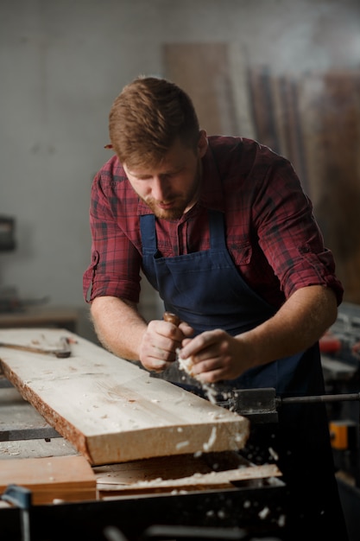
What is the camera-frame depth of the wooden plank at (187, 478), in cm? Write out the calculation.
Edge pixels: (96, 481), (276, 465)
Physical size across the line of sight ≈ 30.4 cm
Apparent size = sqrt((276 - 96)^2 + (481 - 465)^2) = 181 px
Focal length ≈ 1100 px
Depth = focal length * physical size / apparent size = 1100 * 30.4 / 181 = 184.8 cm
